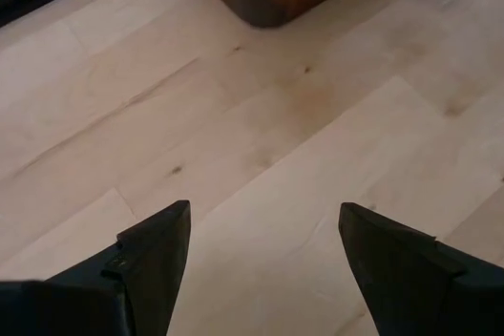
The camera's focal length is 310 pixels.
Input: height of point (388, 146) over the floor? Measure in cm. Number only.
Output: 0.0
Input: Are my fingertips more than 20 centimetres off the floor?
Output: no
